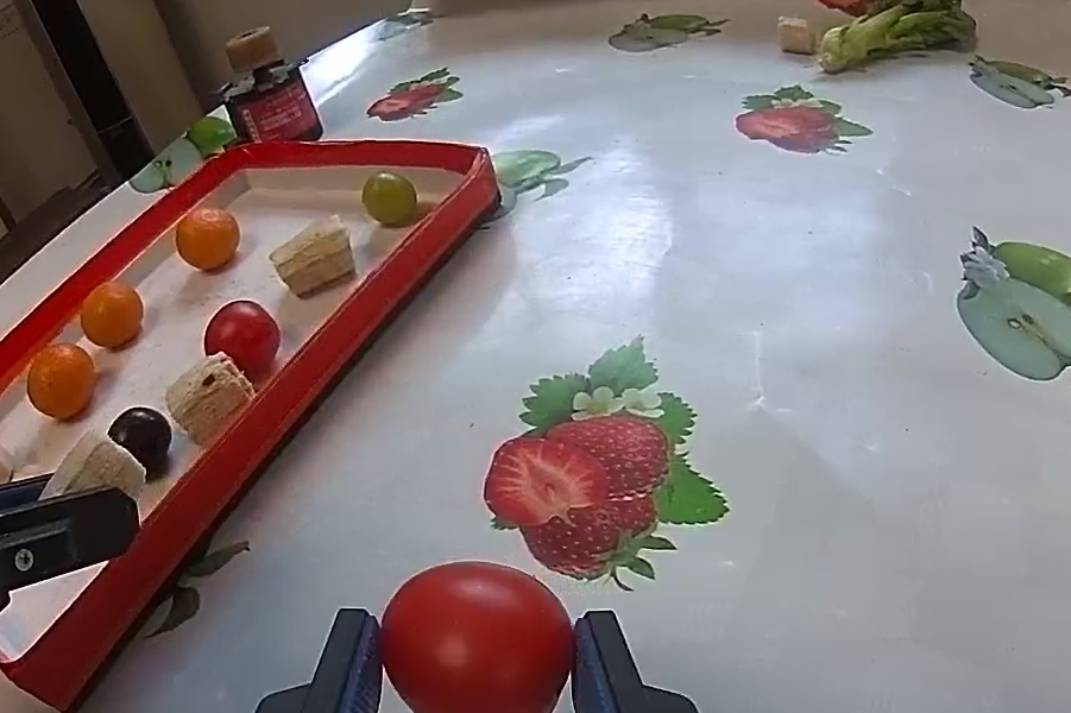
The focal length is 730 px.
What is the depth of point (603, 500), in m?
0.217
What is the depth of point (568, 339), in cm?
26.8
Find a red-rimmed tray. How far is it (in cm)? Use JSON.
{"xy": [58, 630], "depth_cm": 19.4}
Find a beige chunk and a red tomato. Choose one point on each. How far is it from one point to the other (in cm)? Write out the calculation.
Beige chunk: pixel (210, 389), depth ≈ 25.1 cm
Red tomato: pixel (474, 641), depth ≈ 11.1 cm
Gap across the image ≈ 10.6 cm
Depth gap = 25.1 - 11.1 = 14.0 cm
Straight-line distance = √(gap across the image² + depth gap²) = √(10.6² + 14.0²) = 17.6 cm
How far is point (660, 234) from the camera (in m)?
0.298
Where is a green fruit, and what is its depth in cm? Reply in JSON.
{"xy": [389, 195], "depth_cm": 33.7}
